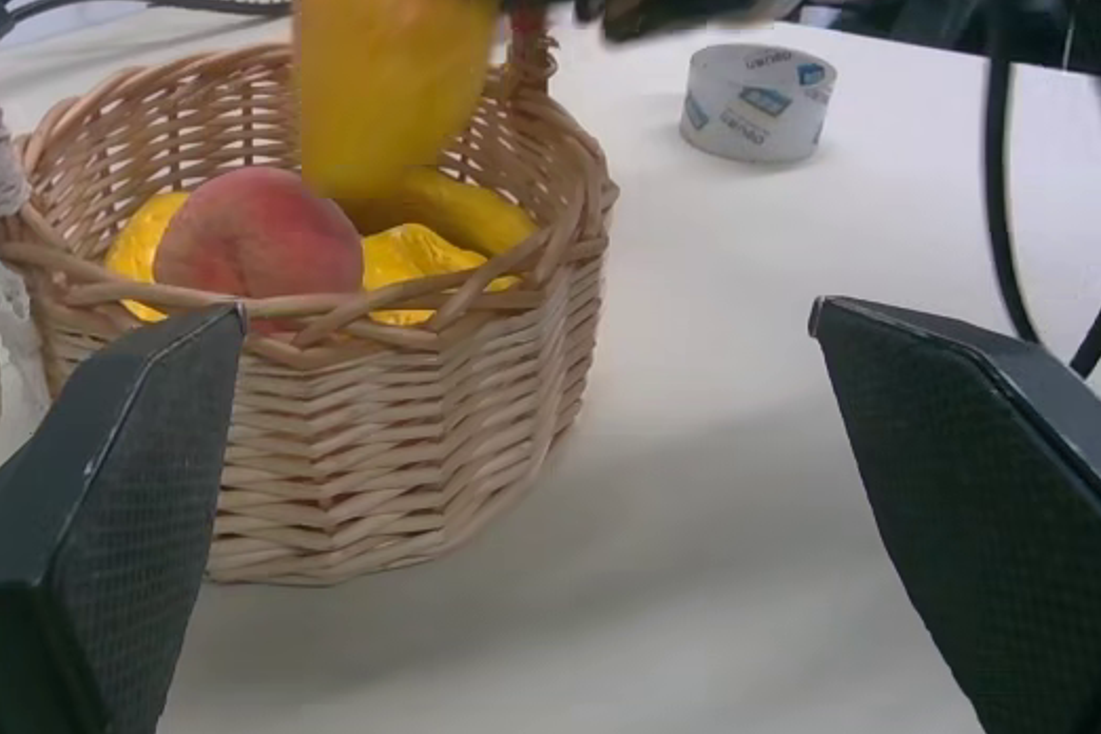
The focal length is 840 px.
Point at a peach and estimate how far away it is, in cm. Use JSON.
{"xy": [252, 235], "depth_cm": 24.2}
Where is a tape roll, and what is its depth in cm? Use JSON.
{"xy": [758, 98], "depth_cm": 49.6}
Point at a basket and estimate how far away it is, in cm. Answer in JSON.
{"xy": [382, 439], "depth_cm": 22.8}
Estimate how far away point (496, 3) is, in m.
0.213
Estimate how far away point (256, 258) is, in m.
0.239
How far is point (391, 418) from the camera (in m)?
0.226
